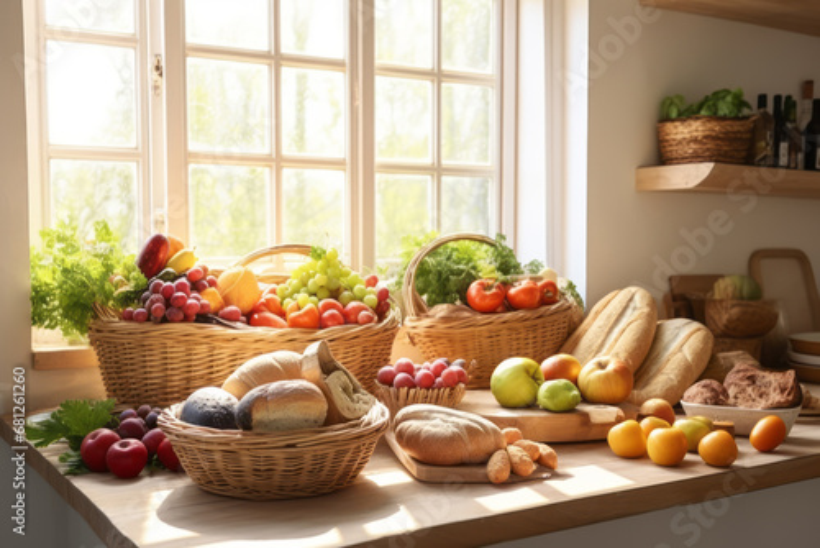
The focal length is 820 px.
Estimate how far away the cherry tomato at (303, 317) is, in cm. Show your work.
Opposite edges: (286, 317), (320, 317)
Actual size ≈ 6.9 cm
Size in the image = 320 − 286 = 34 px
Depth = focal length × actual size ÷ size in the image = 820 × 6.9 ÷ 34 = 166.4 cm
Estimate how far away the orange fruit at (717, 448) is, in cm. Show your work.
Opposite edges: (697, 448), (738, 448)
Actual size ≈ 7.2 cm
Size in the image = 738 − 697 = 41 px
Depth = focal length × actual size ÷ size in the image = 820 × 7.2 ÷ 41 = 144.0 cm
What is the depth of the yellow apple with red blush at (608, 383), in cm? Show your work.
Opposite edges: (576, 381), (633, 380)
Actual size ≈ 11.9 cm
Size in the image = √((633 − 576)² + (381 − 380)²) = 57 px
Depth = focal length × actual size ÷ size in the image = 820 × 11.9 ÷ 57 = 171.2 cm
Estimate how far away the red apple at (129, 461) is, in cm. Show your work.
Opposite edges: (105, 458), (148, 458)
Actual size ≈ 6.8 cm
Size in the image = 148 − 105 = 43 px
Depth = focal length × actual size ÷ size in the image = 820 × 6.8 ÷ 43 = 129.7 cm
